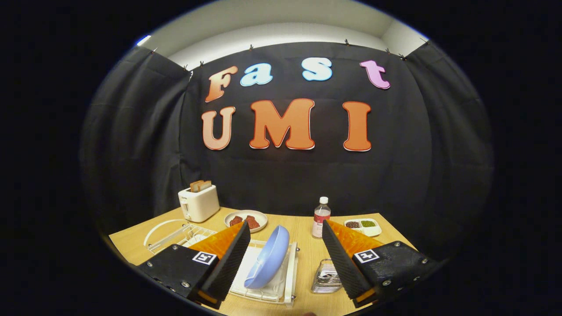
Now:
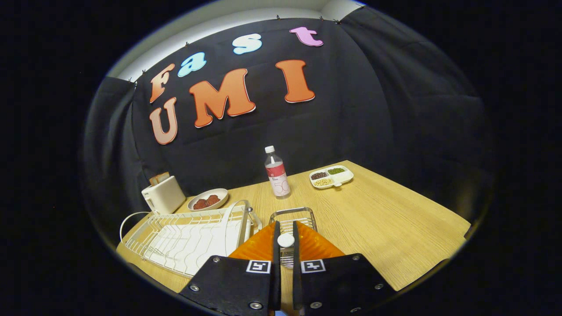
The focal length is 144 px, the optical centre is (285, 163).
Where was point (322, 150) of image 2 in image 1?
[360, 199]
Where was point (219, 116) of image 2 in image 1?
[277, 144]
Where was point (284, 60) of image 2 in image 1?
[351, 101]
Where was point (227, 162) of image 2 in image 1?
[271, 188]
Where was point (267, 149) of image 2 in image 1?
[321, 199]
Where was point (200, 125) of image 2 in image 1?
[255, 146]
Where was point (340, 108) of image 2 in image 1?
[388, 163]
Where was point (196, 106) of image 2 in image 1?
[256, 126]
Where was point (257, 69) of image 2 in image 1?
[324, 104]
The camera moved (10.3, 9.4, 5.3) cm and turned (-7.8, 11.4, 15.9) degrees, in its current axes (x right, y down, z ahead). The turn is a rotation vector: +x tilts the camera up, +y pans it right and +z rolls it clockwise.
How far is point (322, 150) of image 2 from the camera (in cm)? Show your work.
Same point in image 1: (360, 199)
Lens distortion: too large to triangulate
Estimated depth ≈ 68.9 cm
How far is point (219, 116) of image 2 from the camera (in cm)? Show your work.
Same point in image 1: (277, 144)
Lens distortion: too large to triangulate
Estimated depth ≈ 62.2 cm
